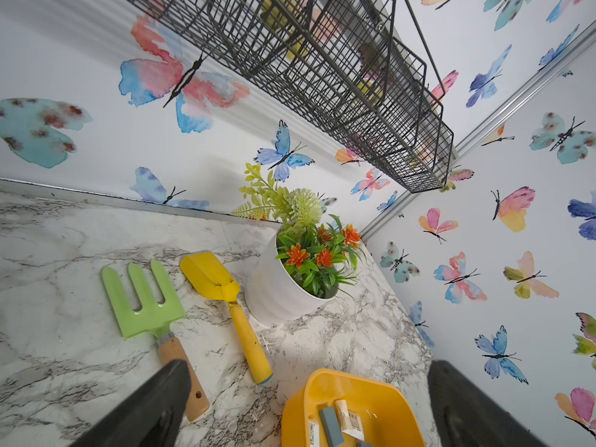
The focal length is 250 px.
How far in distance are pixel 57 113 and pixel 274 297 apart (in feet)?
1.076

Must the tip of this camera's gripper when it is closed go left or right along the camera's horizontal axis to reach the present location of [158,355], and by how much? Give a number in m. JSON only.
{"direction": "left", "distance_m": 0.161}

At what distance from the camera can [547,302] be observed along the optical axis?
0.641 m

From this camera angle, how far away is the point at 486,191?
761 millimetres

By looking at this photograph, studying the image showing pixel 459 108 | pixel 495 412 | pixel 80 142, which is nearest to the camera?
pixel 495 412

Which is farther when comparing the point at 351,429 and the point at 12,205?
the point at 351,429

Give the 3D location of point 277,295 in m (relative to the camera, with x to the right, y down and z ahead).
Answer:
(-0.028, 0.096, 0.352)

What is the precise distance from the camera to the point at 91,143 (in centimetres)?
33.6

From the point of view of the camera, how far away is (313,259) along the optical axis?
1.156 feet

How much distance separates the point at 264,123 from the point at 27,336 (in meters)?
0.372

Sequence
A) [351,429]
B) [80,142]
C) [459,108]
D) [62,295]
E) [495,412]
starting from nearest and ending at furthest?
[495,412], [62,295], [80,142], [351,429], [459,108]

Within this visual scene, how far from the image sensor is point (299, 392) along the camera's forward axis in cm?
32.1

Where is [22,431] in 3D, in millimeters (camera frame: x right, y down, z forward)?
(-213, 151, 199)

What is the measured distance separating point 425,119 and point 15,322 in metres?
0.670

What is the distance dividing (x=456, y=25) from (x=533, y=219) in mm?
547

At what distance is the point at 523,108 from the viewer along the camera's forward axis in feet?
2.372

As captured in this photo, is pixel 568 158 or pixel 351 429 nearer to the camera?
pixel 351 429

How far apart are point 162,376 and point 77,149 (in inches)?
14.55

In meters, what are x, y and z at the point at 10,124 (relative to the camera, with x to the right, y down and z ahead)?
(-0.312, -0.101, 0.287)

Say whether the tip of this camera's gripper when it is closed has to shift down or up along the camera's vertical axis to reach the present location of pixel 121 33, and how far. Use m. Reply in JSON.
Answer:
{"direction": "up", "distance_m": 0.238}

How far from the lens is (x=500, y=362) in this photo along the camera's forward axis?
0.690 m

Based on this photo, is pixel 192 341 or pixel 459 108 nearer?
pixel 192 341

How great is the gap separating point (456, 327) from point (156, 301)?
845mm

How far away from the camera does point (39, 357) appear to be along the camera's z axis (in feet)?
0.755

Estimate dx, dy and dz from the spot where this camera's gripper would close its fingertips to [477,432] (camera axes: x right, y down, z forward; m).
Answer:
(0.043, -0.002, -0.032)

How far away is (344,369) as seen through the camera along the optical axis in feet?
1.517

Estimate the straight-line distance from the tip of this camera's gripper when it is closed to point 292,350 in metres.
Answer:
0.350
